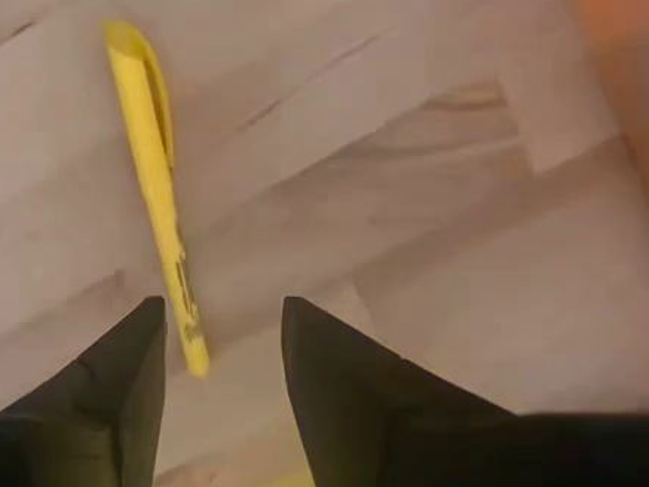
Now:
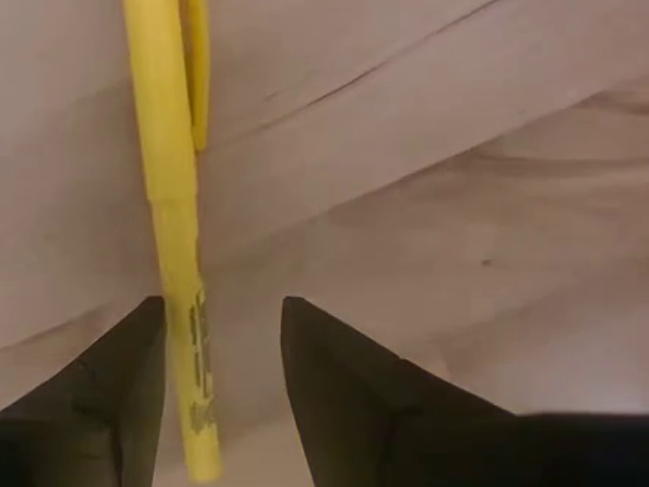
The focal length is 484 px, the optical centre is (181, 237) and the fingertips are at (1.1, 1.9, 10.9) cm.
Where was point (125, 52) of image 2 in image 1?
[125, 115]
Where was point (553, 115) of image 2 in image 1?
[403, 115]
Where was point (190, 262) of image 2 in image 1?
[173, 234]
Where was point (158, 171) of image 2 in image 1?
[148, 182]
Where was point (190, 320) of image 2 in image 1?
[177, 272]
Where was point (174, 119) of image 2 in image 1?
[153, 153]
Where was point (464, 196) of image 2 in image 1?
[350, 176]
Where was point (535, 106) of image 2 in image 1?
[389, 112]
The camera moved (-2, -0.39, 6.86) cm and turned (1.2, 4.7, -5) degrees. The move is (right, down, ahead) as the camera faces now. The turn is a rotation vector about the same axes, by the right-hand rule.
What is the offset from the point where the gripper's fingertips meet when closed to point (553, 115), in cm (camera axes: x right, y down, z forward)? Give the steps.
In image 1: (403, 115)
Lens distortion: small
Without the rotation = (403, 115) rotated by (-1.2, -4.7, 5) degrees = (365, 147)
Parallax in x = 365 - 553 = -188 px
Pixels from centre = 365 - 181 = 184 px
Depth = (focal length * move right - pixels from centre * move ahead) / parallax = (484 * (-2) - 184 * 6.86) / (-188) = (-968 - 1262.24) / (-188) = -2230.24 / (-188) = 11.9 cm
Right of the camera: about 9.3 cm
Down from the camera: about -3.0 cm
From the fingertips = (right, down, depth) - fingertips = (9.3, -3.0, 11.9) - (1.1, 1.9, 10.9) = (8.2, -4.9, 1.0) cm
Between the fingers? no
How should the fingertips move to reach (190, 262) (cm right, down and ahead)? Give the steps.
In image 1: (173, 234)
Lens distortion: small
Without the rotation = (173, 234) rotated by (-1.2, -4.7, 5) degrees = (133, 242)
Parallax in x = 133 - 190 = -57 px
Pixels from centre = 133 - 181 = -48 px
Depth = (focal length * move right - pixels from centre * move ahead) / parallax = (484 * (-2) - (-48) * 6.86) / (-57) = (-968 - (-329.28)) / (-57) = -638.72 / (-57) = 11.2 cm
Right of the camera = (x - centre x) * depth / focal length = (190 - 181) * 11.2 / 484 = 0.2 cm
Down from the camera = (y - centre y) * depth / focal length = (262 - 237) * 11.2 / 484 = 0.6 cm
From the fingertips = (right, down, depth) - fingertips = (0.2, 0.6, 11.2) - (1.1, 1.9, 10.9) = (-0.9, -1.3, 0.3) cm
Between the fingers? maybe
